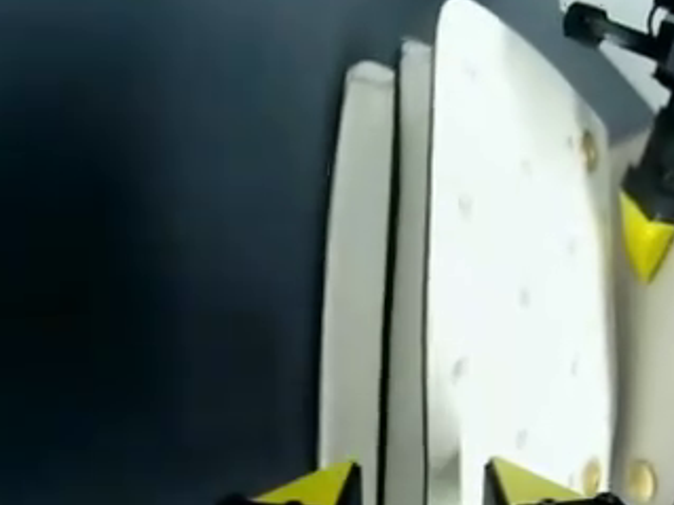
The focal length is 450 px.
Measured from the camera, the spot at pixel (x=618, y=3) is 12.3 in away.
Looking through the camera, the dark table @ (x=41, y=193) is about 4.4 in away.
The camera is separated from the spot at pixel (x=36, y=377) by 4.1 in.
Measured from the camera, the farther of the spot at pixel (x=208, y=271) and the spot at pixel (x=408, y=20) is the spot at pixel (x=408, y=20).
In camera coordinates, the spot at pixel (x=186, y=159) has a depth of 5.5 in.
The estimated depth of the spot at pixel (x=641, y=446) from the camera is 6.1 in.
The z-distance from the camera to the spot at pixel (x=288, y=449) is 5.6 in.
